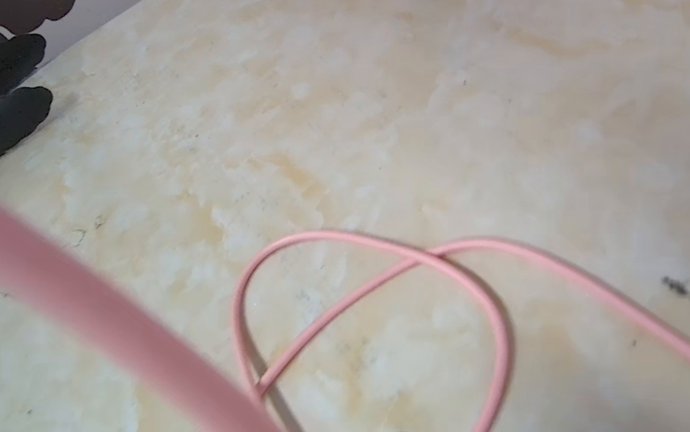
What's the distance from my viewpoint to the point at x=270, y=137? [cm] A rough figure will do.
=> It's roughly 29 cm from the lens.
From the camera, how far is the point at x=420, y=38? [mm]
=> It's about 298 mm away.
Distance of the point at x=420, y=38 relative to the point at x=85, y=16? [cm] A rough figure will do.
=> Estimated: 44 cm.
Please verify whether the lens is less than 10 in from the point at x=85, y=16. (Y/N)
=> N
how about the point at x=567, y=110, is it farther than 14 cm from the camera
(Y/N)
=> Y
